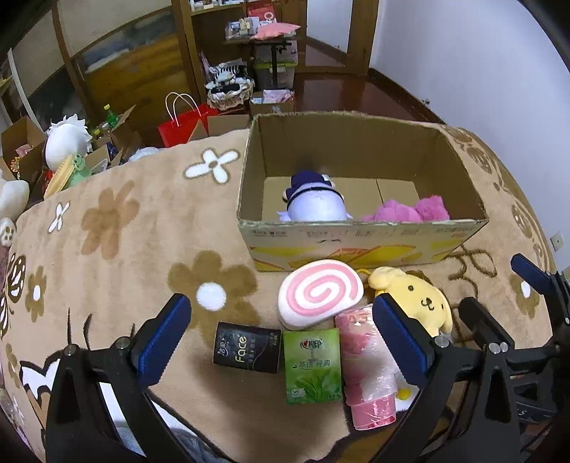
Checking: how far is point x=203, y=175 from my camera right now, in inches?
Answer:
around 12.9 inches
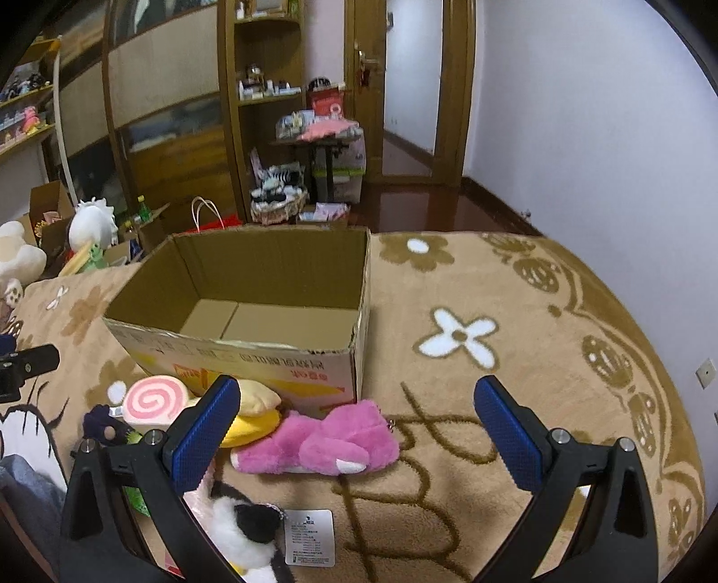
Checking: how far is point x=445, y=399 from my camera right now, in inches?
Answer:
around 9.4 inches
